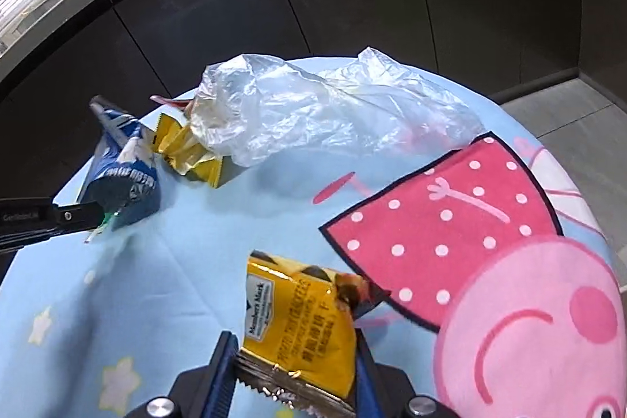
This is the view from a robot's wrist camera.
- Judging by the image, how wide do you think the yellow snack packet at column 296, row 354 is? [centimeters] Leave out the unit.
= 3.7
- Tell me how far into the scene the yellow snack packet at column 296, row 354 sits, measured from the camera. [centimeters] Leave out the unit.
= 10.7
